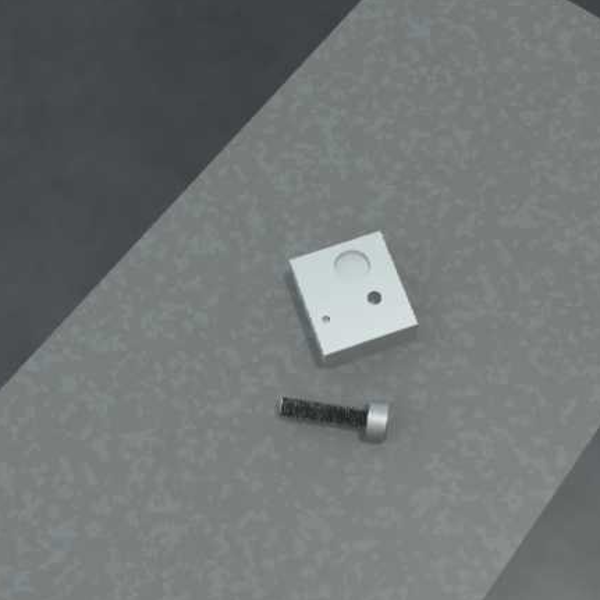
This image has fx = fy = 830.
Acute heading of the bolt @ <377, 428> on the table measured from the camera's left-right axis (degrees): 11°
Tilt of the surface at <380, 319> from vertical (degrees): 90°
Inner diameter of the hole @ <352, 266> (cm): 2.1 cm
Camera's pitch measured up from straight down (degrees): 24°
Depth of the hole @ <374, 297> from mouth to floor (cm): 1.4 cm
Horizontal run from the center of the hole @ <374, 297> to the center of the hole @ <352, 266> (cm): 2.4 cm
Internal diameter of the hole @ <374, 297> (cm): 0.8 cm
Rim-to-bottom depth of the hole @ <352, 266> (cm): 0.5 cm
